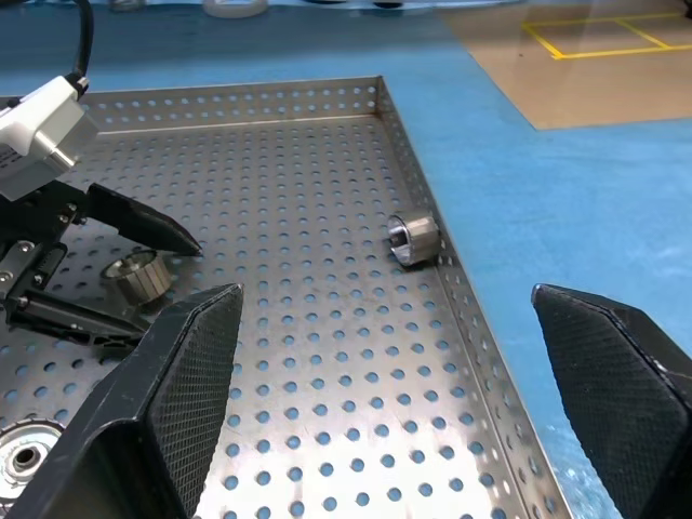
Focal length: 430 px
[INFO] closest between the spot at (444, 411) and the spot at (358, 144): the spot at (444, 411)
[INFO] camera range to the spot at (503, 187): 340 millimetres
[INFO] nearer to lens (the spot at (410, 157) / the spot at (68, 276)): the spot at (68, 276)
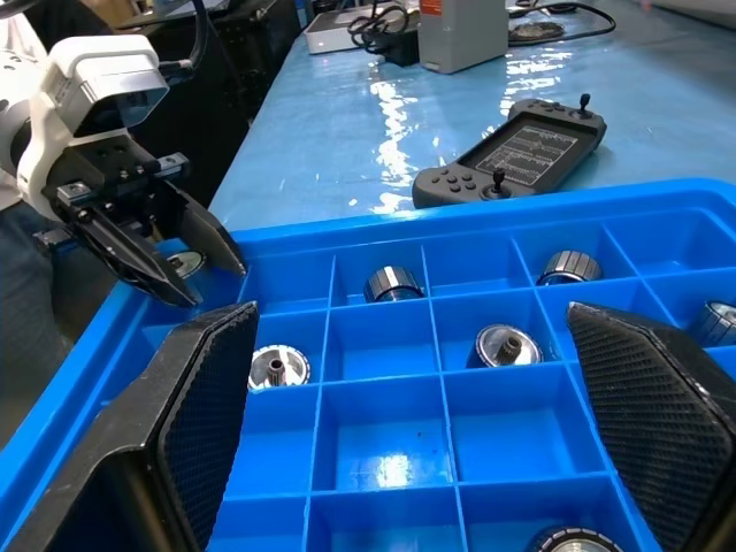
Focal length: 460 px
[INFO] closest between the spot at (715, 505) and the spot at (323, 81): the spot at (715, 505)
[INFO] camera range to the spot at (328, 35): 839 millimetres
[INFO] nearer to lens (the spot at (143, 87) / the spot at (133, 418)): the spot at (133, 418)
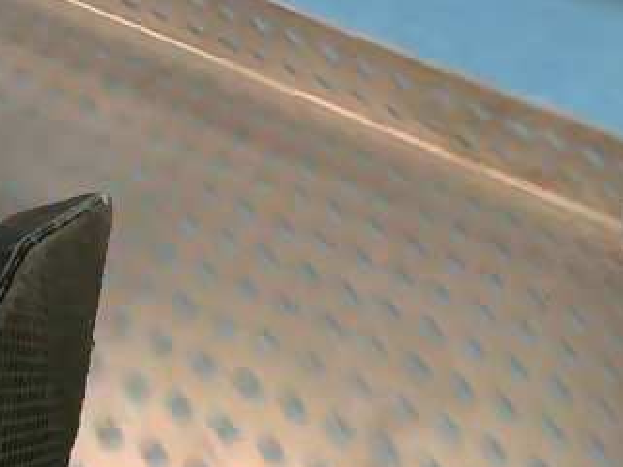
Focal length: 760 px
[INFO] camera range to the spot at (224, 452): 209 millimetres
